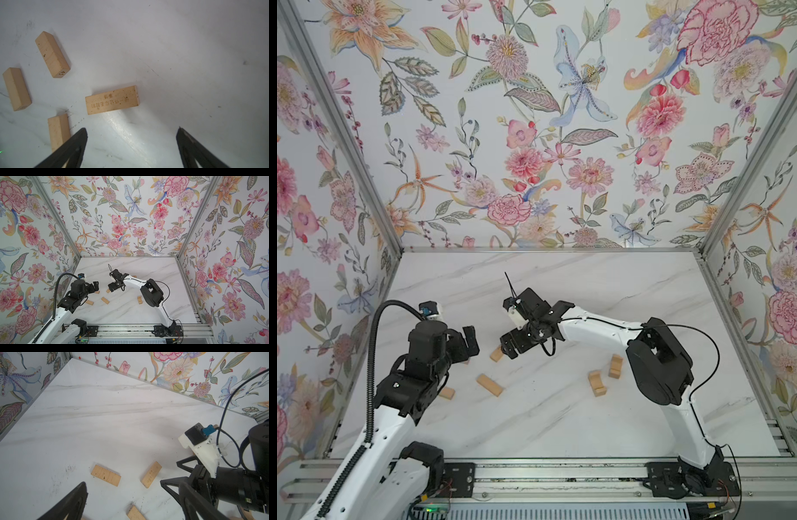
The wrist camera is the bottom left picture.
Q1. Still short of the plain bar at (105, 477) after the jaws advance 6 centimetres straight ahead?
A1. Yes

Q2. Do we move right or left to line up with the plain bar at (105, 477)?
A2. left

